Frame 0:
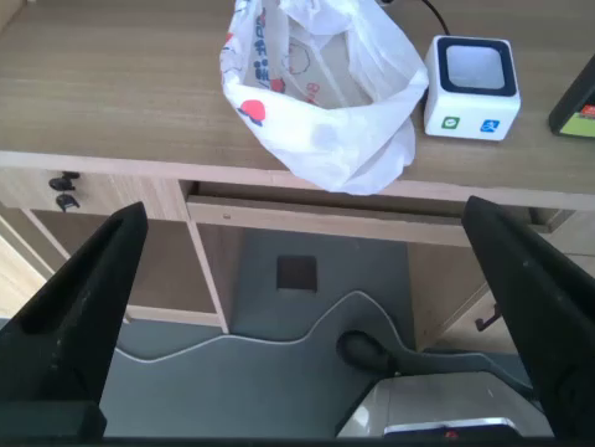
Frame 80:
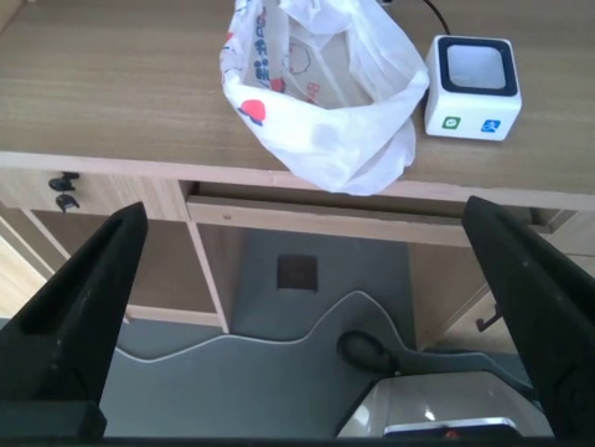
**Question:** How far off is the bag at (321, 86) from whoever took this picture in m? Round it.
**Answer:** 0.55

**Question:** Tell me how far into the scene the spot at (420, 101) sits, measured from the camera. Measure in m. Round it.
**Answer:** 0.53

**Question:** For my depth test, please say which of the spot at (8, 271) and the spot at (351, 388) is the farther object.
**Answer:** spot at (351, 388)

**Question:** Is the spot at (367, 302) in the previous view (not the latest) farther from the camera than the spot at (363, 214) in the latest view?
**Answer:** Yes

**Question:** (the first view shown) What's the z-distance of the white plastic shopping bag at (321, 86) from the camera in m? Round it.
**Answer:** 0.56

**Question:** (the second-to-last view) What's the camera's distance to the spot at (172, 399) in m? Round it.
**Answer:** 0.98

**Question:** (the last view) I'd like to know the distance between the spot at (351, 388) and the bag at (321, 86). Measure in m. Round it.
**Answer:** 0.75

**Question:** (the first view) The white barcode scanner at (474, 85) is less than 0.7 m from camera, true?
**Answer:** Yes

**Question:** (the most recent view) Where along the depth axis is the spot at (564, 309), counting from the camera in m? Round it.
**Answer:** 0.09

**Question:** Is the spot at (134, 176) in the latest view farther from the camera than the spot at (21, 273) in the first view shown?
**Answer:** No

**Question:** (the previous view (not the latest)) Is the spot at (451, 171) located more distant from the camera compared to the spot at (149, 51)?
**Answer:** No

